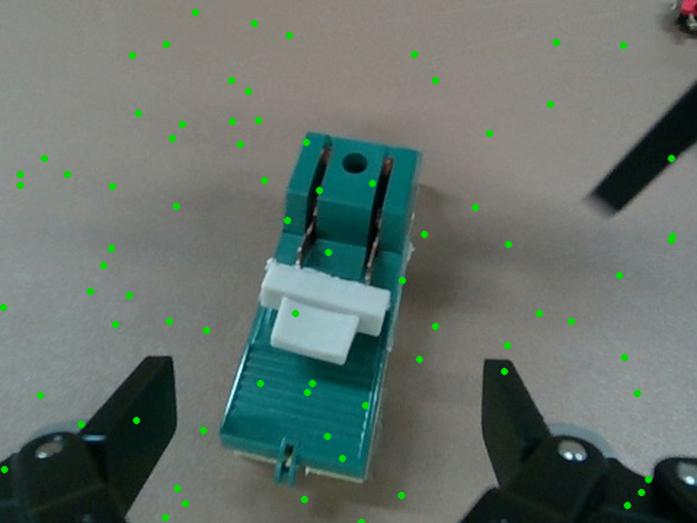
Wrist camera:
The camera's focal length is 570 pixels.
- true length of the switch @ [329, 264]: 107 mm
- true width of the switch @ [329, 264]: 43 mm
